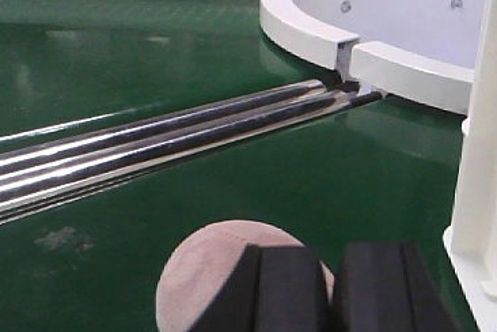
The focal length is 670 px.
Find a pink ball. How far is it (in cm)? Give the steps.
Pixel: (204, 278)
Edges: (156, 310), (268, 224)
Size in the image = sqrt((268 - 156)**2 + (310 - 224)**2) = 141 px
Actual size ~ 6.6 cm
Depth = focal length * actual size / size in the image = 670 * 6.6 / 141 = 31.4 cm
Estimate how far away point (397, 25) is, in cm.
112.2
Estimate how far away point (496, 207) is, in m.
0.382
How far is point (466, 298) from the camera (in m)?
0.368
